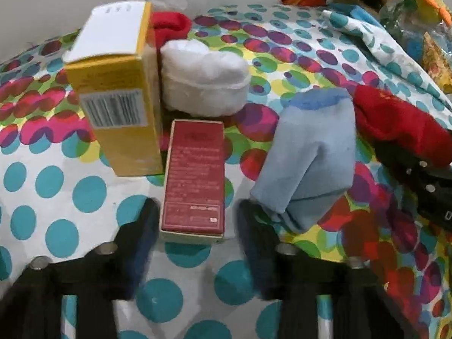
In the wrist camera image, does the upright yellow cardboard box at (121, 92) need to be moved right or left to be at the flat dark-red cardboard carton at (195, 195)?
Right.
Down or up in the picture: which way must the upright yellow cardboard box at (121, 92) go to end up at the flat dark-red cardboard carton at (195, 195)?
Down.
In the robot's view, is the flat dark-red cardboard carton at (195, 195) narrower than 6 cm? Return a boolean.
True
